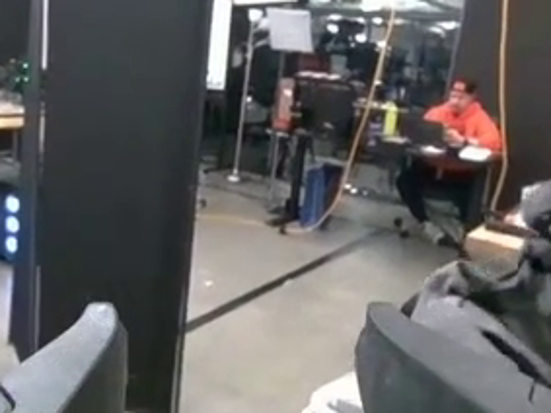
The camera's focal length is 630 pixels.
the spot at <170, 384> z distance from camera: 86.1 inches
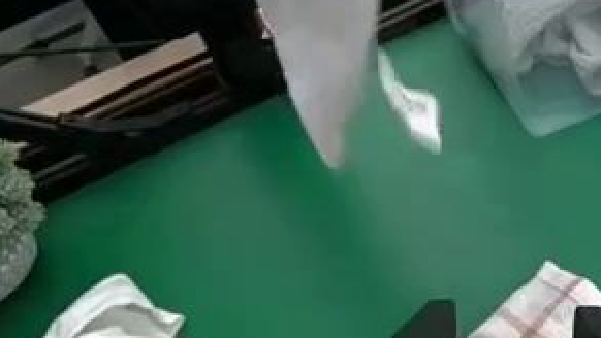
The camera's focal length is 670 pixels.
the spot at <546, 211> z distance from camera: 18.0 inches
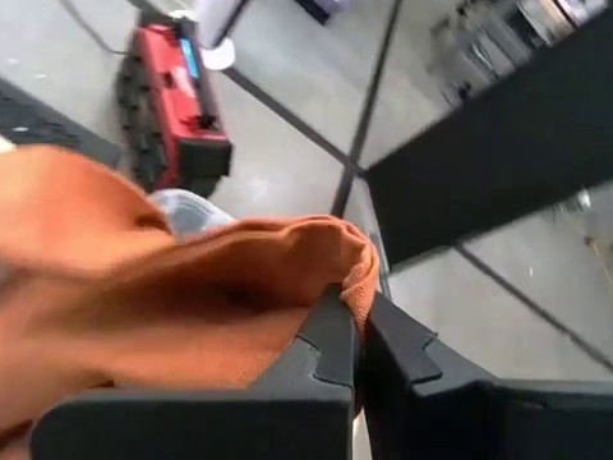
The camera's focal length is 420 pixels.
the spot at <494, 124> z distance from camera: 59.8 inches
